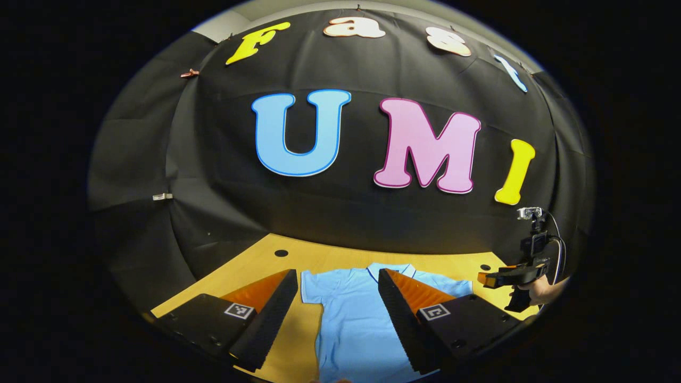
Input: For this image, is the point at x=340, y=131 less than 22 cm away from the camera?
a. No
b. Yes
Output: a
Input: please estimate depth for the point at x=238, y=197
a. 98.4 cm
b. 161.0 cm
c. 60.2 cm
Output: c
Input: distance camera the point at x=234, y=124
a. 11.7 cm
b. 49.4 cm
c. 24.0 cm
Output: b
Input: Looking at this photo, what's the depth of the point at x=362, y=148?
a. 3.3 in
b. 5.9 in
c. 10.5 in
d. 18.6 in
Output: d
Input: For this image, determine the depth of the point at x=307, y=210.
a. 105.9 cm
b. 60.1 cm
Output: b
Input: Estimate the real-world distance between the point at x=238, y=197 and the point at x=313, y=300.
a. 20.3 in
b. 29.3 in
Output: a
